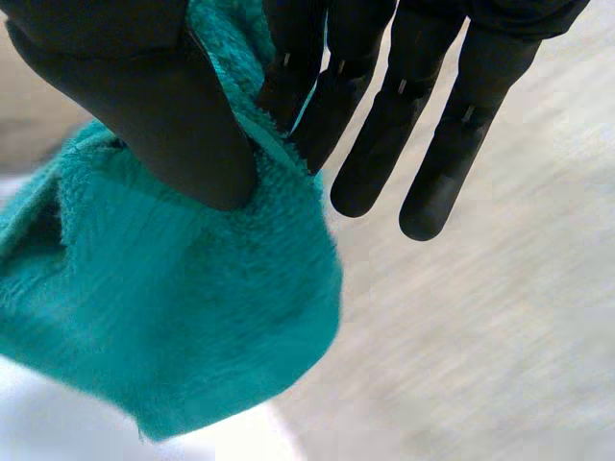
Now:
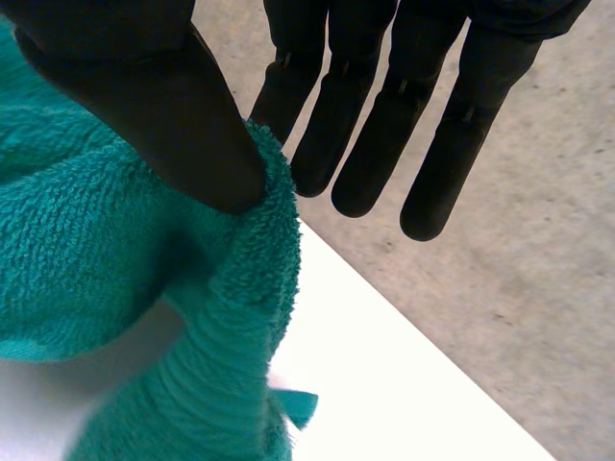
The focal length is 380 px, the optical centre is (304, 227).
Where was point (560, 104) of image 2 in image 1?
[485, 244]
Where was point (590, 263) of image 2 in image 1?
[504, 426]
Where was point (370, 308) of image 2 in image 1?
[249, 437]
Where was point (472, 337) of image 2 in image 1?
out of view
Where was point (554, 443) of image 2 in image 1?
out of view
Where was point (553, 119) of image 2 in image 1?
[478, 258]
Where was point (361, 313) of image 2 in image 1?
[235, 442]
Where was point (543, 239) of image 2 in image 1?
[457, 387]
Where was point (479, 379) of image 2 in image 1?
out of view
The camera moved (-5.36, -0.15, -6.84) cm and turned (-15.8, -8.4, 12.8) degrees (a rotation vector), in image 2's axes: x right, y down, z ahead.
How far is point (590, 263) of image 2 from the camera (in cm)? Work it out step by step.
Match in image 1: (504, 426)
Lens distortion: small
Without the rotation = (504, 426) rotated by (15.8, 8.4, -12.8) degrees = (589, 266)
Disparity in y = 266 - 263 = 3 px, too small to triangulate
Depth ~ 51.9 cm
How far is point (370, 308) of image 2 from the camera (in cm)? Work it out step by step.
Match in image 1: (249, 437)
Lens distortion: small
Without the rotation = (249, 437) rotated by (15.8, 8.4, -12.8) degrees = (340, 316)
Disparity in x = 340 - 370 = -30 px
Pixels from centre = 340 - 304 = 36 px
Depth = (focal length * move right - pixels from centre * move ahead) / disparity = (380 * (-5.36) - 36 * (-6.84)) / (-30) = (-2036.8 - (-246.24)) / (-30) = -1790.56 / (-30) = 59.7 cm
